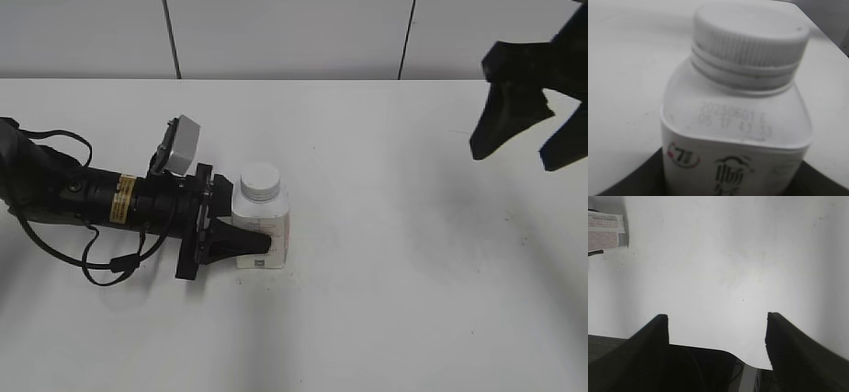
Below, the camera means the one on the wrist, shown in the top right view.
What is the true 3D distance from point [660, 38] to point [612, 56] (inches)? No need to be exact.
It comes to 3 inches.
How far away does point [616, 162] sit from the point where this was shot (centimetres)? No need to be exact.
Roughly 14 centimetres.
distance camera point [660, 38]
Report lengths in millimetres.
308 millimetres, roughly.
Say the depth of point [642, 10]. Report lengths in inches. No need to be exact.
The depth is 16 inches.
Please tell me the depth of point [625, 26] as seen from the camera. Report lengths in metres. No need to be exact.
Point [625, 26] sits about 0.33 metres away.
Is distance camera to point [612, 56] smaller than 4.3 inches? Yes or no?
No
